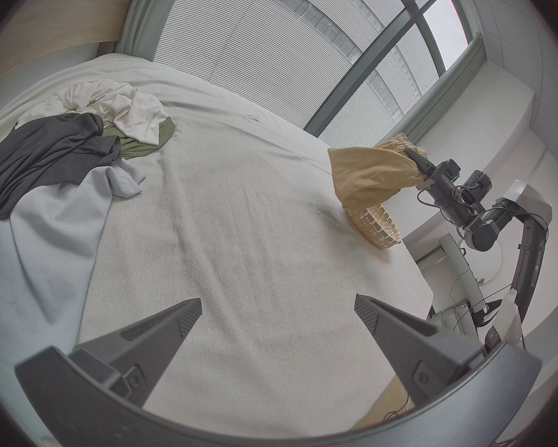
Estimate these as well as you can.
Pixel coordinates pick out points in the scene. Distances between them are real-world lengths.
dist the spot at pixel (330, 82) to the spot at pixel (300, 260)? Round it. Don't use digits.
fifty-nine inches
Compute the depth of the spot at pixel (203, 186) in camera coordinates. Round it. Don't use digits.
eleven inches
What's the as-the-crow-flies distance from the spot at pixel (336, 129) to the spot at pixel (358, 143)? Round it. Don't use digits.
thirteen inches
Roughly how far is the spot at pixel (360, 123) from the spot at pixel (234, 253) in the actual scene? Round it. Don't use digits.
sixty-six inches
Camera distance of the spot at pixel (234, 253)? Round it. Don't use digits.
nine inches
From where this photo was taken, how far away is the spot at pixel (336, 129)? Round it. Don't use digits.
fifty-two inches
